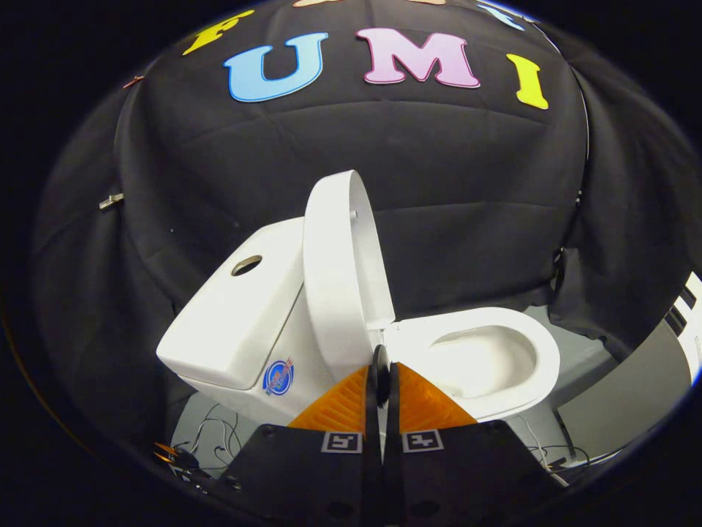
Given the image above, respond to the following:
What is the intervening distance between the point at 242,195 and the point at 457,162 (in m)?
0.658

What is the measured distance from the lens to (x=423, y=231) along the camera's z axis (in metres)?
0.746

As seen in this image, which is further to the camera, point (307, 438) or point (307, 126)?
point (307, 126)

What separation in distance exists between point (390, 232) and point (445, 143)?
369 mm

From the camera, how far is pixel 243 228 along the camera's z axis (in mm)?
706

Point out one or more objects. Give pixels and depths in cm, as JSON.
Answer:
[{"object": "round flush button", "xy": [246, 265], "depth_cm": 30.6}, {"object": "tank", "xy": [238, 315], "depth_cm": 20.0}, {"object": "open bowl", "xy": [486, 359], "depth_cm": 47.2}, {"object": "seat", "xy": [530, 344], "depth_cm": 40.0}]

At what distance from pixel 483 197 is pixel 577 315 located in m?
0.854

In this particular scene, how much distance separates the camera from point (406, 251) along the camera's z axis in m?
0.785

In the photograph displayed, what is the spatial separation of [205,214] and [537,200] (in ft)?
3.874

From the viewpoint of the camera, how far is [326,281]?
0.137m

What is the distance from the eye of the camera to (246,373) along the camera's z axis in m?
0.160

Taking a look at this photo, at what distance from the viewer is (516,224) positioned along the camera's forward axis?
73.7 cm

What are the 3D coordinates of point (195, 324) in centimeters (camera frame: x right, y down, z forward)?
(-16.2, 6.8, 20.0)

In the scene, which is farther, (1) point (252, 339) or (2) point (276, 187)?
(2) point (276, 187)

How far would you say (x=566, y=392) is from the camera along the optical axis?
0.499 m

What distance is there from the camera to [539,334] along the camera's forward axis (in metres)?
0.405

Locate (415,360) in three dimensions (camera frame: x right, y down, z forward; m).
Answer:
(0.128, 0.227, 0.440)

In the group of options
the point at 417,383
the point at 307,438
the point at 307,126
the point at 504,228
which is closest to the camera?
the point at 307,438
